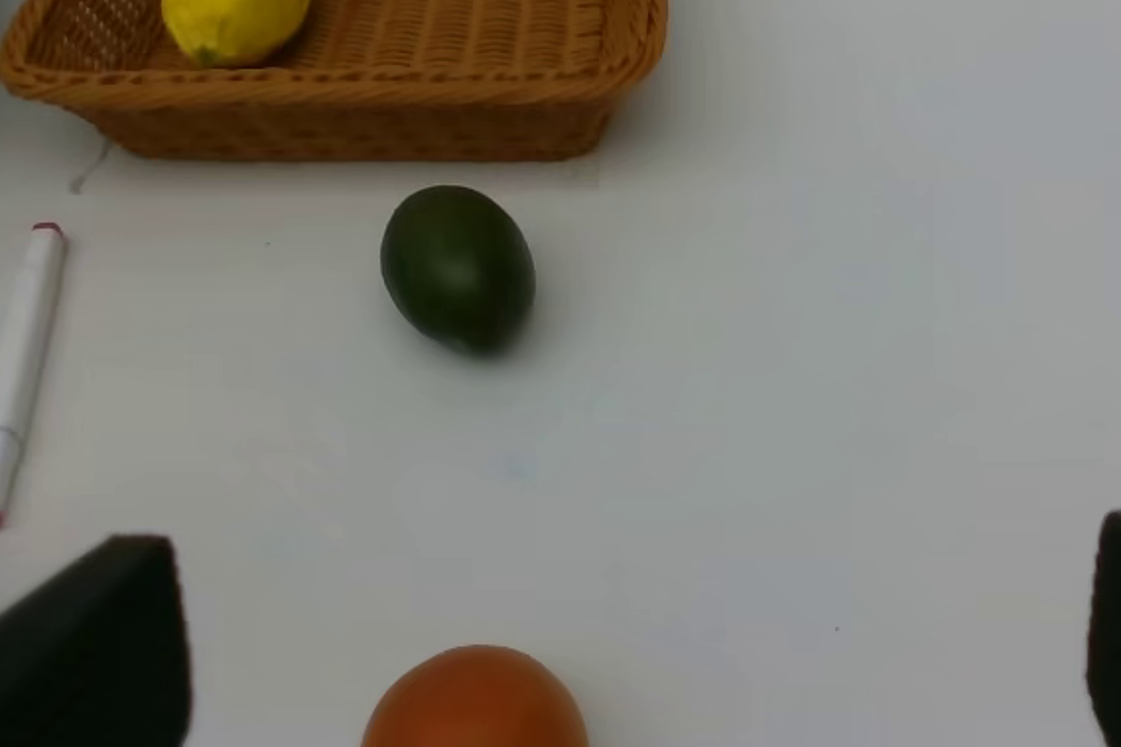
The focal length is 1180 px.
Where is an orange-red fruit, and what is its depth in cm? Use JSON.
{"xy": [477, 704], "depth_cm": 33.5}
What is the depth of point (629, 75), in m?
0.523
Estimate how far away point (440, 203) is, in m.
0.474
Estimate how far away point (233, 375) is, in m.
0.497
